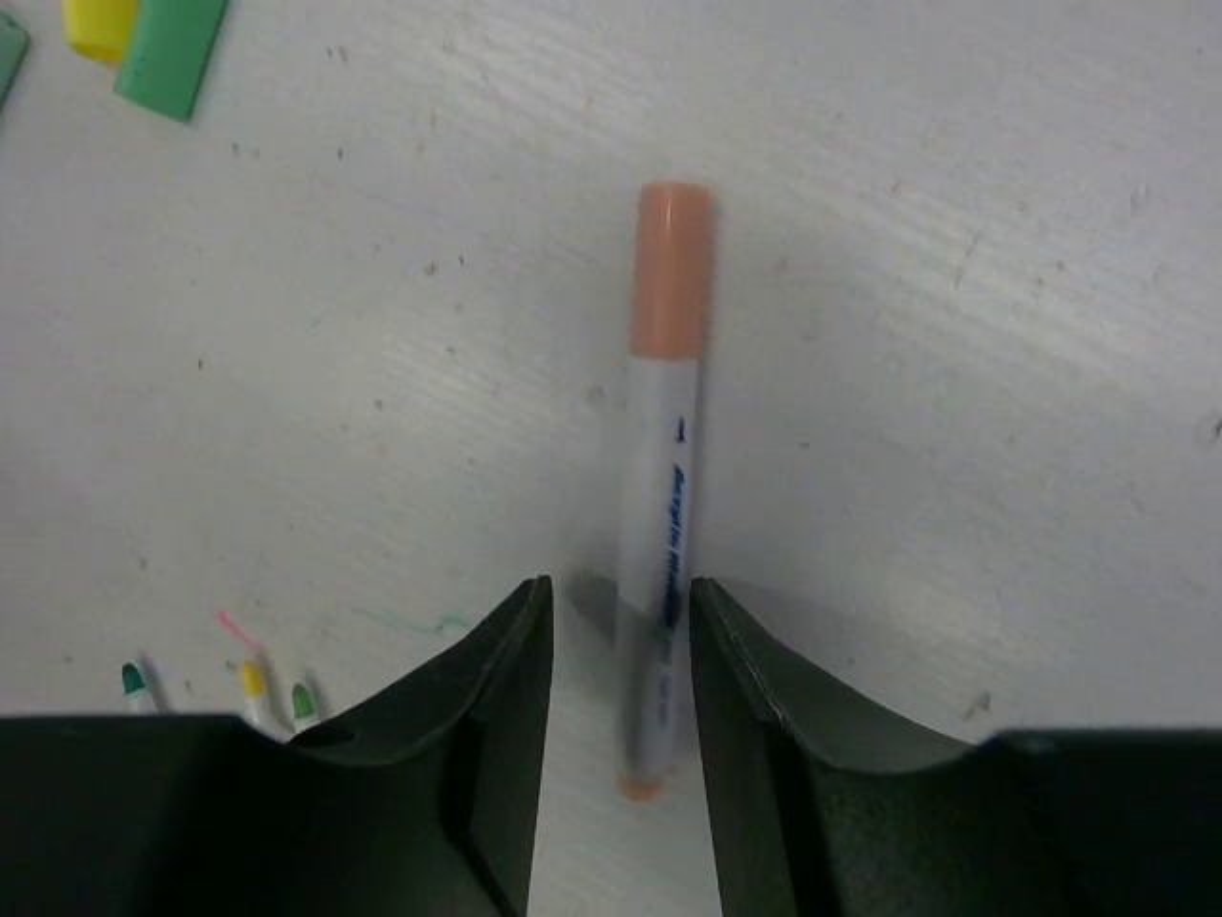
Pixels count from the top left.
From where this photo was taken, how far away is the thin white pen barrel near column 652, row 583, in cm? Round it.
around 15 centimetres
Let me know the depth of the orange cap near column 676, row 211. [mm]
around 131 millimetres
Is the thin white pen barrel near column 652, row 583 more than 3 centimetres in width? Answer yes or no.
no
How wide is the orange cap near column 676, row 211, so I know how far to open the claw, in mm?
around 13 millimetres
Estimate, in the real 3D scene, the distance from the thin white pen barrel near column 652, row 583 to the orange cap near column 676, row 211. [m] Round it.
around 0.07 metres
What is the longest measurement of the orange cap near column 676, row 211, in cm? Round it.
around 3 centimetres
